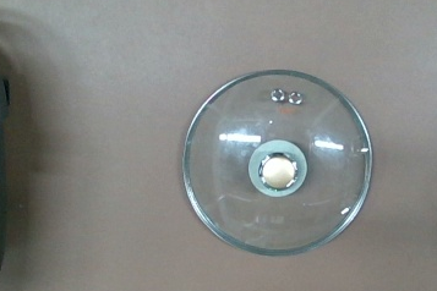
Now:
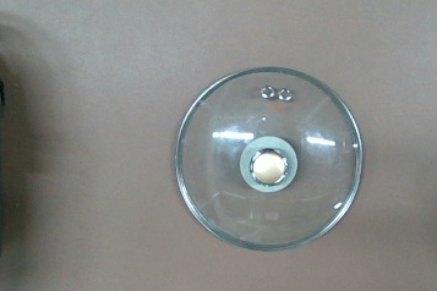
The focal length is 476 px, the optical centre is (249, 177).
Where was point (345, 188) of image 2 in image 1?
[353, 194]
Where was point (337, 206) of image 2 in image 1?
[344, 211]
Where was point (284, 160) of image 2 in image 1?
[294, 165]
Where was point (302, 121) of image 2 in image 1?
[312, 125]
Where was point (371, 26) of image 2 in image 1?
[382, 30]
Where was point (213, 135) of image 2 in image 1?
[220, 137]
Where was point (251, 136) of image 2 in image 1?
[259, 139]
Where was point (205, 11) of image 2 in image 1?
[214, 12]
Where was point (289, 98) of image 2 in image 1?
[299, 102]
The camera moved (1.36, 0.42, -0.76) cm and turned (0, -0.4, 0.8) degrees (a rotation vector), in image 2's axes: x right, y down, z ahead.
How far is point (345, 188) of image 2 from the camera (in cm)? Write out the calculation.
Same point in image 1: (353, 194)
Lens distortion: small
With the camera's turn undone = (353, 194) rotated by (0, 0.4, -0.8) degrees = (357, 193)
Disparity in x = 357 − 345 = 12 px
Pixels from centre = 357 − 249 = 108 px
Depth = (focal length × move right − pixels from centre × move ahead) ÷ disparity = (476 × 1.36 − 108 × (-0.76)) ÷ 12 = (647.36 − (-82.08)) ÷ 12 = 729.44 ÷ 12 = 60.8 cm
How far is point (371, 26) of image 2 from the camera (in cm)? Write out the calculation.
Same point in image 1: (382, 30)
Lens distortion: small
With the camera's turn undone = (382, 30) rotated by (0, 0.4, -0.8) degrees = (384, 28)
Disparity in x = 384 − 371 = 13 px
Pixels from centre = 384 − 249 = 135 px
Depth = (focal length × move right − pixels from centre × move ahead) ÷ disparity = (476 × 1.36 − 135 × (-0.76)) ÷ 13 = (647.36 − (-102.6)) ÷ 13 = 749.96 ÷ 13 = 57.7 cm
